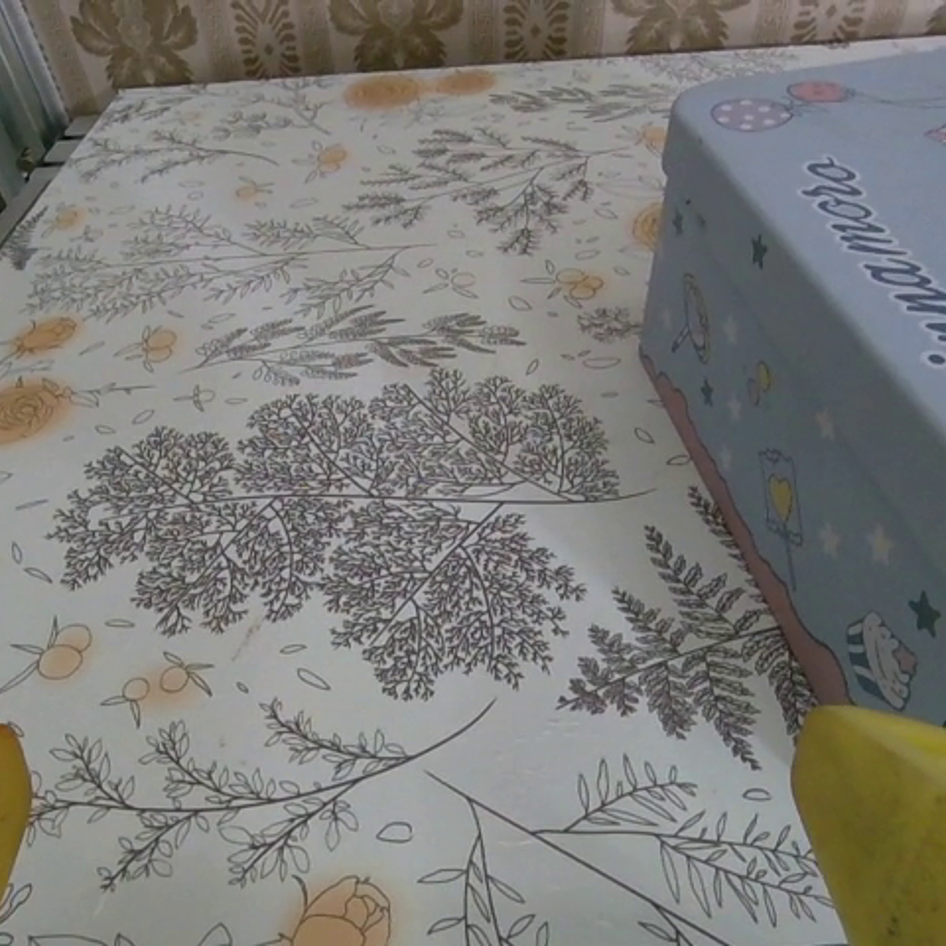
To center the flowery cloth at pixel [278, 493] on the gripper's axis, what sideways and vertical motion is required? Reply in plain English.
Move the gripper 1.3 in left and 1.1 in down.
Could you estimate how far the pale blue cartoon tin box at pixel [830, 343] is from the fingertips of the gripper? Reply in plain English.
My estimate: 4.0 in.
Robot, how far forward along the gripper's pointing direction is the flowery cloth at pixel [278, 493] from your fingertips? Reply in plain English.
Roughly 4.8 in ahead of the tips.
